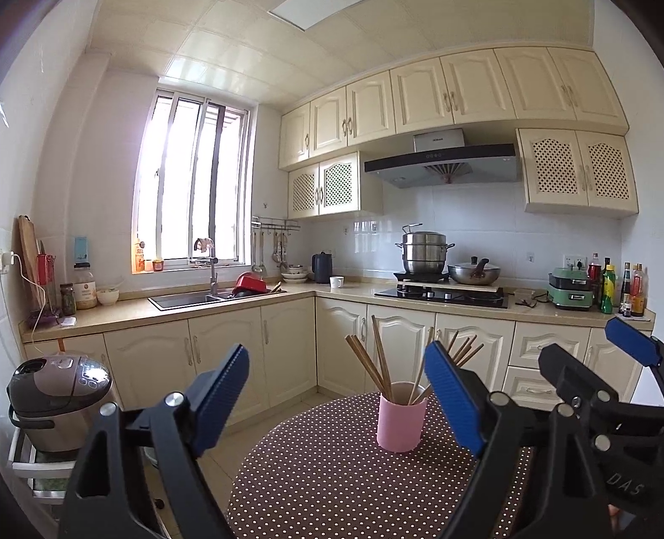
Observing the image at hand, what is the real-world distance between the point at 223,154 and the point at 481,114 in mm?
1870

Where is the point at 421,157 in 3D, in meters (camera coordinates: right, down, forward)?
(0.493, -0.624, 1.285)

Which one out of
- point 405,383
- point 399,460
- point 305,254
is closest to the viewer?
point 399,460

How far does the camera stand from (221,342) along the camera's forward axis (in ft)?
3.90

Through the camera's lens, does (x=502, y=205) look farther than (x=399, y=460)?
Yes

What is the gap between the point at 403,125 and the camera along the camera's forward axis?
4.550 ft

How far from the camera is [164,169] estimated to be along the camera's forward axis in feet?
4.71

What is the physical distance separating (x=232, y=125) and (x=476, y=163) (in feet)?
6.26

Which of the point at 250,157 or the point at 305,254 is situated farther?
the point at 305,254

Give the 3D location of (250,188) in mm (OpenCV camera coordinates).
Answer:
(-653, -647, 1941)

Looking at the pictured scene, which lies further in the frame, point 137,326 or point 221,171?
point 221,171

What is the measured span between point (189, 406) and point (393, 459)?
41.3cm

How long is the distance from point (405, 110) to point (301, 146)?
933mm

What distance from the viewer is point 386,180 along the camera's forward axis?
1.70 meters

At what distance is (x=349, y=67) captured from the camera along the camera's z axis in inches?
57.58

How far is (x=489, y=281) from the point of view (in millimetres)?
1206

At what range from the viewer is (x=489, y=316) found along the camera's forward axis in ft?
3.37

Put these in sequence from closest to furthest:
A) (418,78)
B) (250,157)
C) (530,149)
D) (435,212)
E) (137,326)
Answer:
(137,326)
(530,149)
(418,78)
(435,212)
(250,157)

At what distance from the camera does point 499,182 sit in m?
1.41

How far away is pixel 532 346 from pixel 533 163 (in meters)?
0.96

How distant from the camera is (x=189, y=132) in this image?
1562mm

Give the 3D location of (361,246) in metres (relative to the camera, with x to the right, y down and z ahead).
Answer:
(0.250, -0.197, 2.180)

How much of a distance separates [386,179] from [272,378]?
1.49 m
